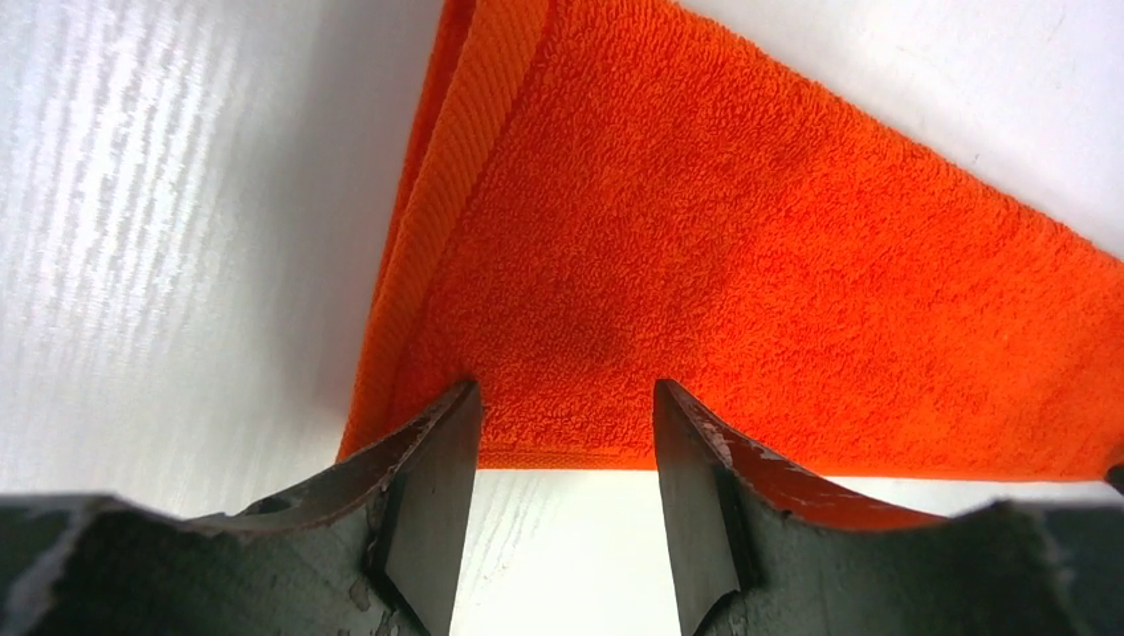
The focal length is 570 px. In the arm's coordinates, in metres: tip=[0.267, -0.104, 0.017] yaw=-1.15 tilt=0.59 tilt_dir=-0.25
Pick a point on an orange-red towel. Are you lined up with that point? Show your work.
Orange-red towel: at (668, 221)
Where the gripper would land: (548, 372)
Error right in the picture ~ 0.034 m
Error up in the picture ~ 0.040 m
Picture right, in the arm's axes = (cos(yaw), sin(yaw)) = (cos(-1.15), sin(-1.15)) = (0.408, -0.913)
Picture up, in the arm's axes = (-sin(yaw), cos(yaw)) = (0.913, 0.408)
Move = error right * picture right + error up * picture up = 0.034 * (0.408, -0.913) + 0.040 * (0.913, 0.408) = (0.050, -0.015) m
Target = tip + move = (0.267, -0.104) + (0.050, -0.015) = (0.317, -0.119) m
Length of the move = sqrt(0.050**2 + (-0.015)**2) = 0.052 m
Lined up (within 0.02 m)? 0.052 >= 0.02, so no
